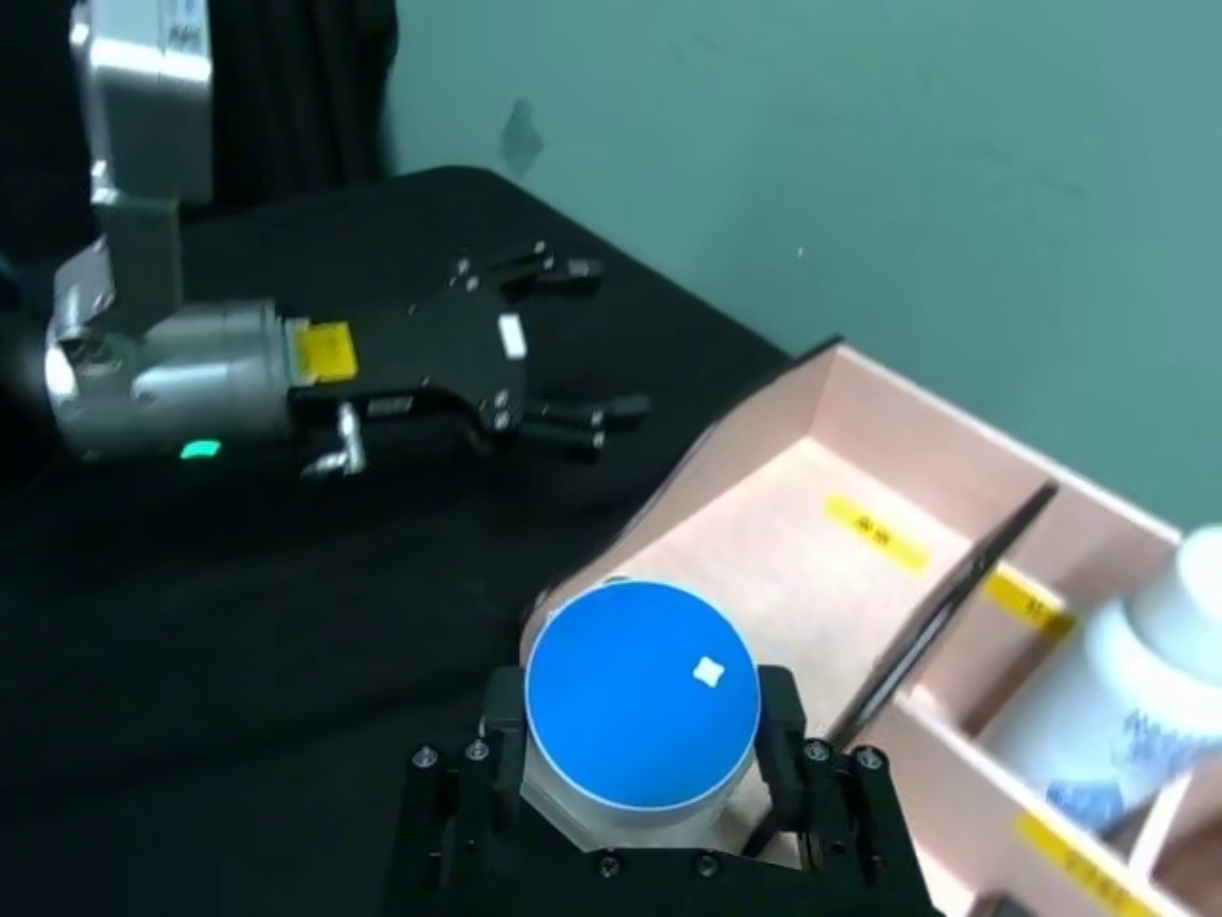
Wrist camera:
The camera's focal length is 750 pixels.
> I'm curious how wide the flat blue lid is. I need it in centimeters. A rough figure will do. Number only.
5
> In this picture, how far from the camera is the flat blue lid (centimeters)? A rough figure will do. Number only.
15
